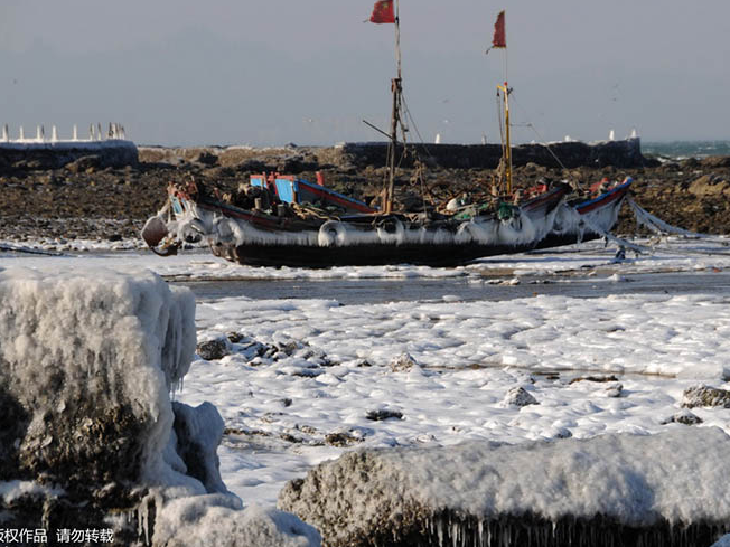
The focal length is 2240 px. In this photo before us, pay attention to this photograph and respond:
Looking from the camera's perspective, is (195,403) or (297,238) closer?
(195,403)

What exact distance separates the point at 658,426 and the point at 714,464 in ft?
19.4

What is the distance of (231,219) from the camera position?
143 feet

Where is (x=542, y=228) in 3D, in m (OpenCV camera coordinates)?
(3.66, -0.92, 46.20)

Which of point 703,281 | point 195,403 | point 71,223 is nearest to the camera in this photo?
point 195,403

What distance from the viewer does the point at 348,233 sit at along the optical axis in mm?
43125

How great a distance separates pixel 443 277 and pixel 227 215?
6038 millimetres

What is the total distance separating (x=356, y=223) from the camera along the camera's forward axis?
142 feet

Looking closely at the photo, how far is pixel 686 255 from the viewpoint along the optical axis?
149 ft

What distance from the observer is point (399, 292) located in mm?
34812

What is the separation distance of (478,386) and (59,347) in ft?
35.6

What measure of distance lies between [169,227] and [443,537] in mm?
34937

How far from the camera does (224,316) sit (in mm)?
28321

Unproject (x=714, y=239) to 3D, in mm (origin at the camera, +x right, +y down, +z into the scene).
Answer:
(8004, -768, 51279)

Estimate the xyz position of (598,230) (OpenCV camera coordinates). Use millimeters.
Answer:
(4998, -911, 48010)

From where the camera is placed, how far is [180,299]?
394 inches

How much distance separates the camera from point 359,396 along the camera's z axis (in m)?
18.9

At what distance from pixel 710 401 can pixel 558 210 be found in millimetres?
29517

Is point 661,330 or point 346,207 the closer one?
point 661,330

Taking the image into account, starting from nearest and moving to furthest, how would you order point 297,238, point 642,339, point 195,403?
point 195,403
point 642,339
point 297,238

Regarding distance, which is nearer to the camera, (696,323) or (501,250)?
(696,323)

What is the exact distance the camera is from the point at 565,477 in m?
10.3

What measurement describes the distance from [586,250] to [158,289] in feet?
136
